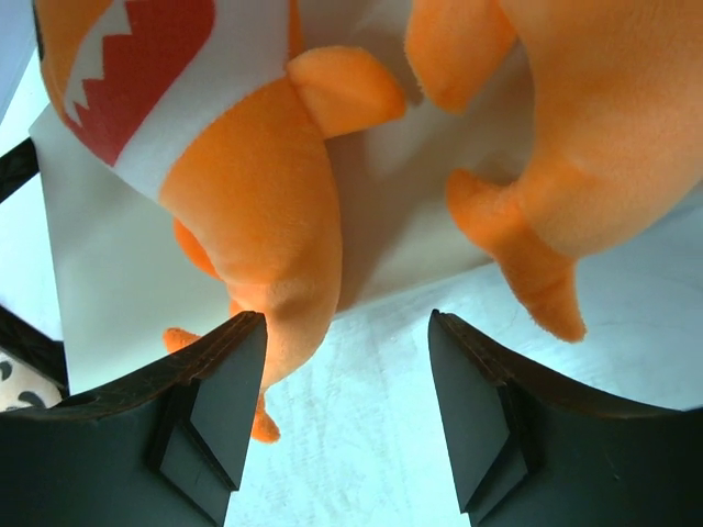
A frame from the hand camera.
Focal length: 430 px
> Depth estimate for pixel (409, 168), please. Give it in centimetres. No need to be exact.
21 centimetres.
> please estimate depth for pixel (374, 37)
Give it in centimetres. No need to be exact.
About 19 centimetres.
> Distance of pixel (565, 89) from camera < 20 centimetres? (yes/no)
Yes.
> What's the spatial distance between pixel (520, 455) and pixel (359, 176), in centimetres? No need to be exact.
Estimated: 16 centimetres.
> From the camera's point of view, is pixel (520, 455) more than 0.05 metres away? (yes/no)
Yes.
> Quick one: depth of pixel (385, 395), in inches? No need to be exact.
Approximately 10 inches.
